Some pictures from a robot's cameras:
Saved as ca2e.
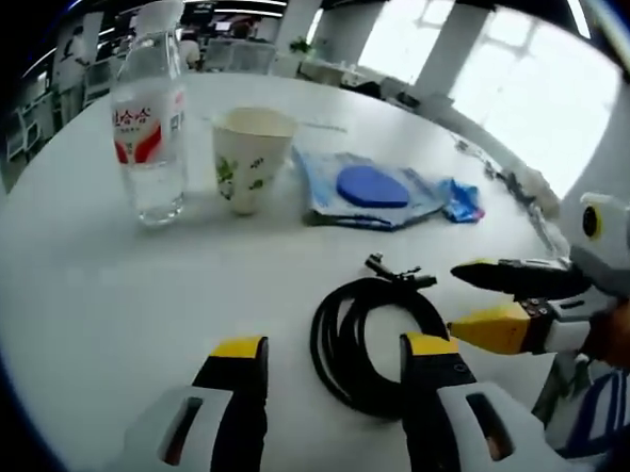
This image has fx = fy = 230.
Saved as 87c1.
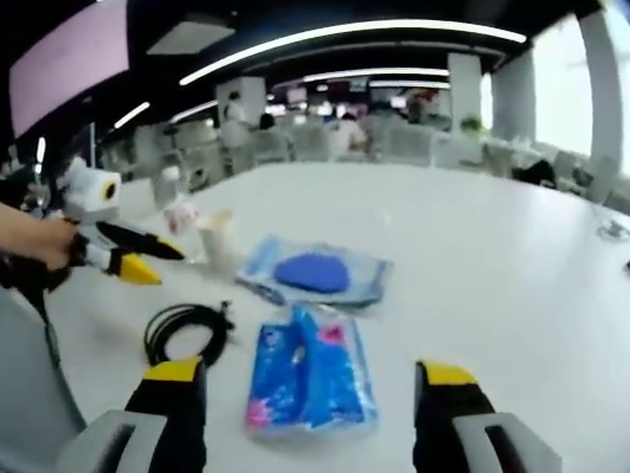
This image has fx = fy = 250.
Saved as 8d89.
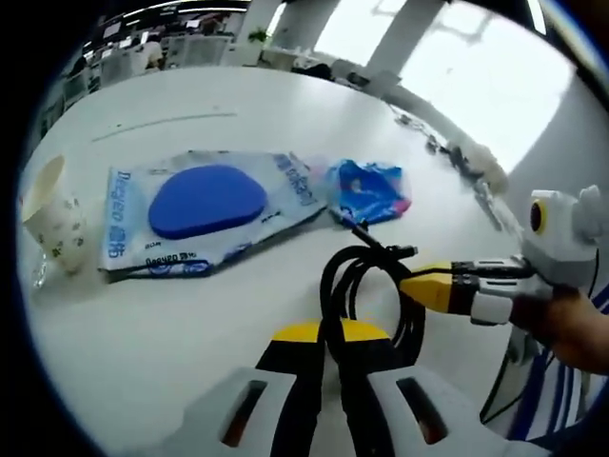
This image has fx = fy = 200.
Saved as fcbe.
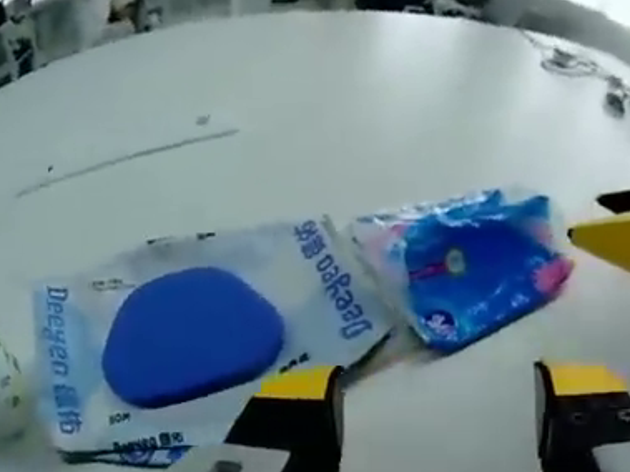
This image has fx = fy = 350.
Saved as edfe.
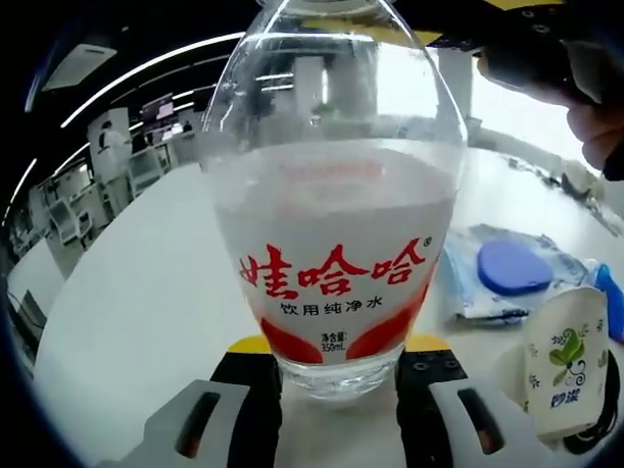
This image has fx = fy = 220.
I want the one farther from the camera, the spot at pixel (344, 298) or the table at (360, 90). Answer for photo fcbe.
The table at (360, 90) lies farther out.

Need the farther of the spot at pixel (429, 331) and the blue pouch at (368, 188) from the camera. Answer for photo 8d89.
The blue pouch at (368, 188) is further.

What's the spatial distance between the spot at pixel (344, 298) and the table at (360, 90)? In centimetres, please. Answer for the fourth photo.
Best guess: 31.4 centimeters.

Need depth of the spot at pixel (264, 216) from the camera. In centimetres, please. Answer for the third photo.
Around 17.0 centimeters.

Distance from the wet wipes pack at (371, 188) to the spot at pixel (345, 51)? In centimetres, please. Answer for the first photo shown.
The distance is about 507.4 centimeters.

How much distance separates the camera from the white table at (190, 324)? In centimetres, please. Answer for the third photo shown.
I'd estimate 10.4 centimeters.

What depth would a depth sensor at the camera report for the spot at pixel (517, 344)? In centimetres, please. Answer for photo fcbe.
Close to 17.7 centimeters.

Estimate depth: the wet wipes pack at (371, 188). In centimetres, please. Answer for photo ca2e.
Its depth is about 26.7 centimeters.

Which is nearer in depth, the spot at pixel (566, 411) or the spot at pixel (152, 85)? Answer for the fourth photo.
It looks like the spot at pixel (566, 411) is nearer.

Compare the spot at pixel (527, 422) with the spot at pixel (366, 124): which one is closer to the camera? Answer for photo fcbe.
the spot at pixel (527, 422)

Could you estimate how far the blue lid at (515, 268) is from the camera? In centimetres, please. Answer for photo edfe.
13.7 centimeters.

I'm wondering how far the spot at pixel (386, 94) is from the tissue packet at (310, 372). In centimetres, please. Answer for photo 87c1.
About 579.4 centimeters, straight-line.

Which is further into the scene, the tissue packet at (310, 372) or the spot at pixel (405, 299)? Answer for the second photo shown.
Probably the spot at pixel (405, 299).

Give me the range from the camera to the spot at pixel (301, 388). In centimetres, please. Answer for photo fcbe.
It's roughly 10.2 centimeters from the lens.

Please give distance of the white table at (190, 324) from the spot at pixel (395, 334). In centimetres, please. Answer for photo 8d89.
Roughly 16.1 centimeters in a straight line.

